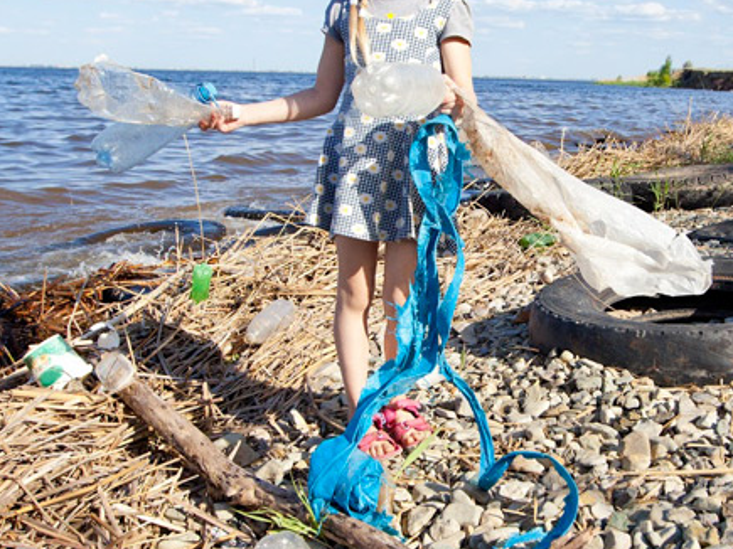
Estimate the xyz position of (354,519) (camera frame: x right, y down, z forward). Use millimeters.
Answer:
(-18, 712, 2506)

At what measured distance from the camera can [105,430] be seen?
327 cm

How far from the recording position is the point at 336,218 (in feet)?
10.0

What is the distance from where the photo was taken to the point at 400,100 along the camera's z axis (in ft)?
9.79

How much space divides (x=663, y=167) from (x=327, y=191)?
7.48 metres

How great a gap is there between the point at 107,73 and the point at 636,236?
6.02 ft

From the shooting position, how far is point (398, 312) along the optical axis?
2856 mm

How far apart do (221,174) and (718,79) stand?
35.2 meters

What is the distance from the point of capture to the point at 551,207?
274cm

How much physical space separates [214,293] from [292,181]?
270 inches

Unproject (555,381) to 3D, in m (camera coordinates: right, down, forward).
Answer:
(0.81, 0.45, 3.51)

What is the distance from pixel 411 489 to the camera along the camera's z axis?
2.90m

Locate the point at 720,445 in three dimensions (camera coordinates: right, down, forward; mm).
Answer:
(1218, 585, 2777)

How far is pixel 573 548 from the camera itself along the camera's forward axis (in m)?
2.31

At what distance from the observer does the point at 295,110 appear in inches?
128

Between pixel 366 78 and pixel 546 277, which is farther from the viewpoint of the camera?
pixel 546 277

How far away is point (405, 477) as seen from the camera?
2964 mm

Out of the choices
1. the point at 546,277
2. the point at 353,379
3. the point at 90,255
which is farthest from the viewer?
the point at 90,255

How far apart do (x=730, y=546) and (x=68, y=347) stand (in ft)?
8.86

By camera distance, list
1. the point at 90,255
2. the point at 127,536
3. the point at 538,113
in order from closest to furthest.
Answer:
the point at 127,536 → the point at 90,255 → the point at 538,113

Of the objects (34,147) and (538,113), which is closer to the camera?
(34,147)

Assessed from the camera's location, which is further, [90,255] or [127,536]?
[90,255]

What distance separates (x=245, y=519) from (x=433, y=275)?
3.20 ft
